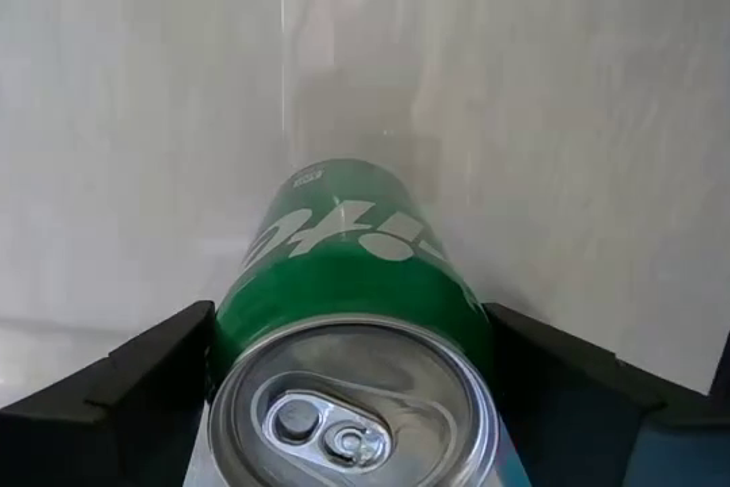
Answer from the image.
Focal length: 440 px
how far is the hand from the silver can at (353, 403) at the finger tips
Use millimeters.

30

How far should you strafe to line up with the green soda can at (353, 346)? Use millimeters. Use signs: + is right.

-3

